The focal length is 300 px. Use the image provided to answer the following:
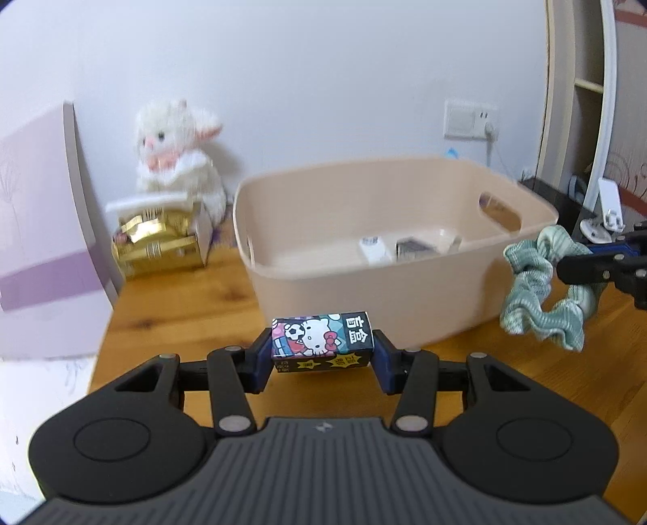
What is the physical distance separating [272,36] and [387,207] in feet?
1.271

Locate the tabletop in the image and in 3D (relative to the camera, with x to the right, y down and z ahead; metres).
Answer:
(178, 299), at (-0.179, 0.044, 0.340)

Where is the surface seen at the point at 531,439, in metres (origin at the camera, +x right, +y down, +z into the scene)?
(0.045, 0.038, 0.045)

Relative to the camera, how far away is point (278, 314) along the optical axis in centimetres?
19.8

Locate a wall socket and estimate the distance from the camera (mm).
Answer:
[471,121], 610 mm

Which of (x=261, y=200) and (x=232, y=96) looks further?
(x=232, y=96)

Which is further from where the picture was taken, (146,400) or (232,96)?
(232,96)

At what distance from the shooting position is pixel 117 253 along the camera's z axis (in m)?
0.348

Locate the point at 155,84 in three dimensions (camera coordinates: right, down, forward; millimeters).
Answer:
(-311, -333, 420)

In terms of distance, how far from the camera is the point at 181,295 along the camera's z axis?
34.7 centimetres

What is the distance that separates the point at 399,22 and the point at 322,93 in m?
0.237

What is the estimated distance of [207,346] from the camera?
28.0cm

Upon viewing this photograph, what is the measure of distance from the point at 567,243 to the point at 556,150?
0.872m

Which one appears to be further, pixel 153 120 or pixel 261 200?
pixel 153 120

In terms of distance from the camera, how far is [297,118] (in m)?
0.535

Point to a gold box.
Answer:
(158, 242)

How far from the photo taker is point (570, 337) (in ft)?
0.371

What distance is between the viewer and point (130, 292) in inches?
14.00

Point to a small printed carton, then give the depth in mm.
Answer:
[322, 340], 139 mm

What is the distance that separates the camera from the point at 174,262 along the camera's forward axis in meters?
0.377

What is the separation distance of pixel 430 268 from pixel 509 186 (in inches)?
8.10

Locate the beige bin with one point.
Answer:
[388,242]

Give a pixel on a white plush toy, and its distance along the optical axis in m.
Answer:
(178,158), 0.412 m
